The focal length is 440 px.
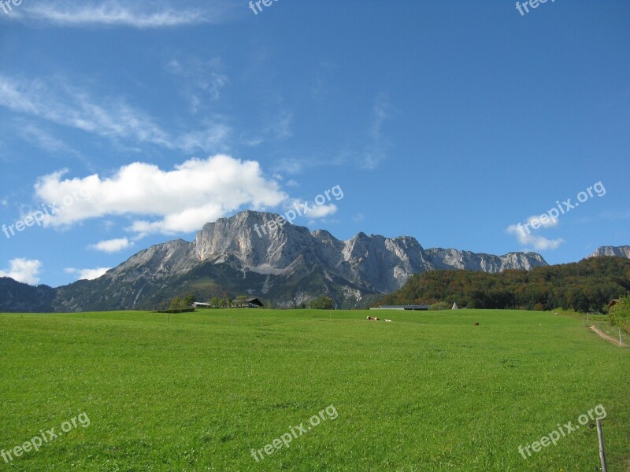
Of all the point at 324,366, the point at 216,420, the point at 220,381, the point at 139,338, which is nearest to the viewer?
the point at 216,420

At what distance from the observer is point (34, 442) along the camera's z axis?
20.0 m

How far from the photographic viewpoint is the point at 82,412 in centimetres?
2395

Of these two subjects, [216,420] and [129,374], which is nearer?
[216,420]

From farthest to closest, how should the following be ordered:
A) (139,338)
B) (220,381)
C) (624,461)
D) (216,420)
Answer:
(139,338), (220,381), (216,420), (624,461)

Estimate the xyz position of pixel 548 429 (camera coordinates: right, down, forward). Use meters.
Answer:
(12.14, 10.06, 22.88)

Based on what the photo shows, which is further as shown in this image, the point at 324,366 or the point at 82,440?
the point at 324,366

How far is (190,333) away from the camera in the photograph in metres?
55.9

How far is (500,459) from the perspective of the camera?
1923cm

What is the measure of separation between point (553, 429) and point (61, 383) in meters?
30.2

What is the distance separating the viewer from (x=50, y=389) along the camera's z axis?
2809 cm

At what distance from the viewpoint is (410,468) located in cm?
1828

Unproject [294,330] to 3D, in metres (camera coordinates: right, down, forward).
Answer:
(-3.35, 15.25, 70.69)

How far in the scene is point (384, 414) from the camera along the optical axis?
25.4 meters

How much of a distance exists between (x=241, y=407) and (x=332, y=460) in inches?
338

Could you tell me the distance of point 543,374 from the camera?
121 feet

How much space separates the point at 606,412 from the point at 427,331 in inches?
2060

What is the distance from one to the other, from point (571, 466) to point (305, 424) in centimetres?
1237

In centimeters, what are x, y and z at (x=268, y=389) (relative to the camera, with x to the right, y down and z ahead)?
(-324, 1058, 3039)

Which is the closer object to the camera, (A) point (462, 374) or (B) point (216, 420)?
(B) point (216, 420)

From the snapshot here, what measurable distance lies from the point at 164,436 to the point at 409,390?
54.8 feet

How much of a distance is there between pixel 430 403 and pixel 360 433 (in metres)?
7.09

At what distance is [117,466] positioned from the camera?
59.8ft
